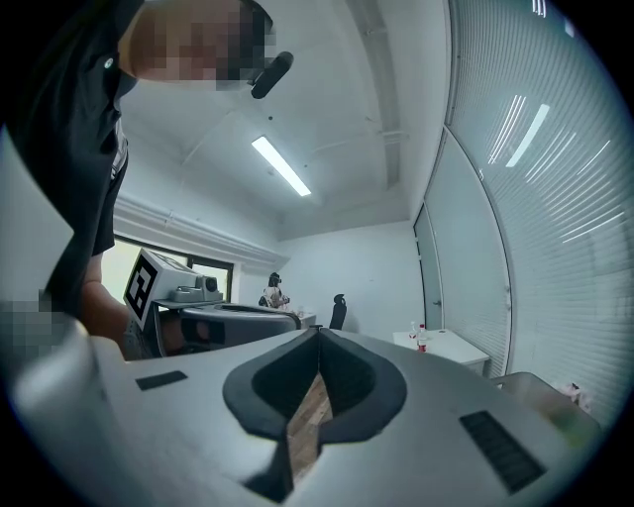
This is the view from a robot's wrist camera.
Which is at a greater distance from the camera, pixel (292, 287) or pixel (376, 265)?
pixel (292, 287)
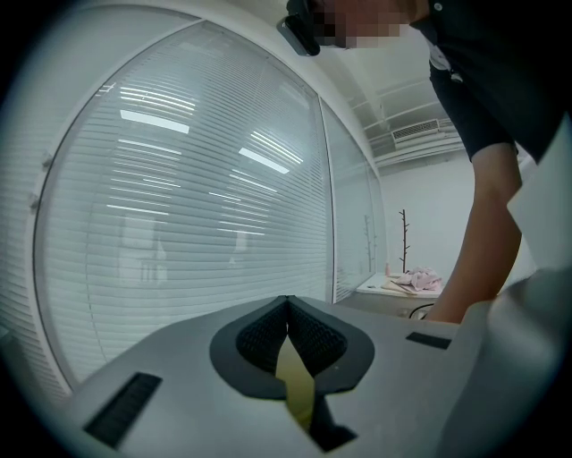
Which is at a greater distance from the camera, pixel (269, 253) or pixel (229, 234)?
pixel (269, 253)
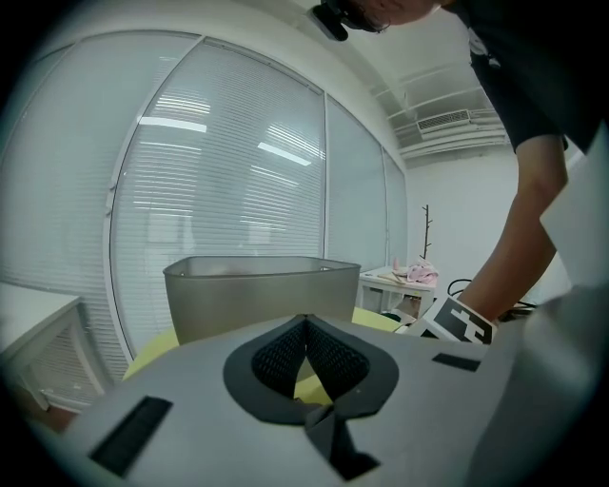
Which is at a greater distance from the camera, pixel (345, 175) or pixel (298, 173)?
pixel (345, 175)
